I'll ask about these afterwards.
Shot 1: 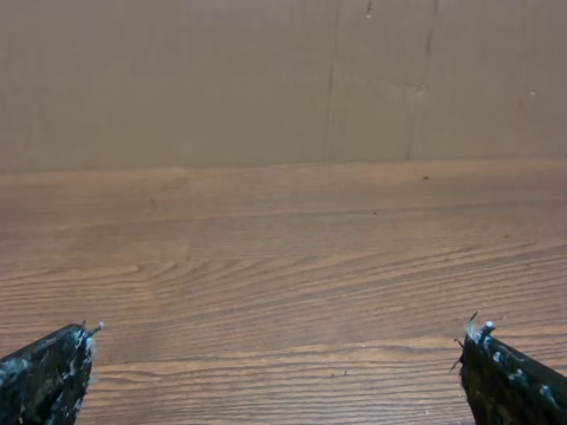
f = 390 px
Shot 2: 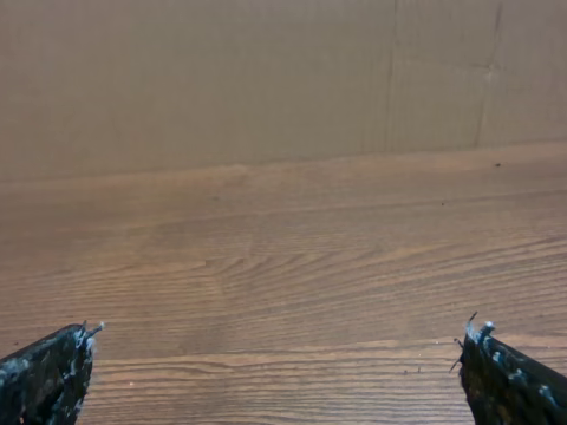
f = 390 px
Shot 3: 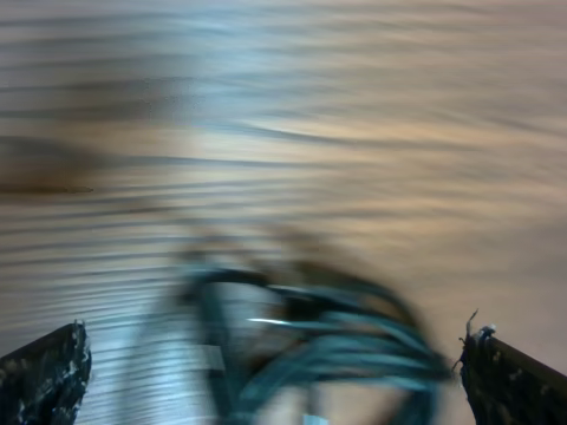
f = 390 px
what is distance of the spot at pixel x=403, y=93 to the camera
160 mm
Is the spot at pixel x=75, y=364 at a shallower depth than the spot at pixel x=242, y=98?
yes
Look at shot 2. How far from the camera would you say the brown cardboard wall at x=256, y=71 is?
556 mm
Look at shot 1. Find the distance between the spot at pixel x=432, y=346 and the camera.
309 mm
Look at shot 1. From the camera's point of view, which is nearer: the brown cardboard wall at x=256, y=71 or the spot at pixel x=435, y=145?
the brown cardboard wall at x=256, y=71
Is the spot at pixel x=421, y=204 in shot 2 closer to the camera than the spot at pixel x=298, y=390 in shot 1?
no
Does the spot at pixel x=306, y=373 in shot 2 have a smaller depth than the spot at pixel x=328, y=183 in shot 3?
no
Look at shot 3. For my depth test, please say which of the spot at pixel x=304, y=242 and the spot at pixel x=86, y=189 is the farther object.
the spot at pixel x=304, y=242
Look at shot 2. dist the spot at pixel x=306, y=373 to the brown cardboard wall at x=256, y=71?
429 mm
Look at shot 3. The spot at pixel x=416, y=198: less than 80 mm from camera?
no
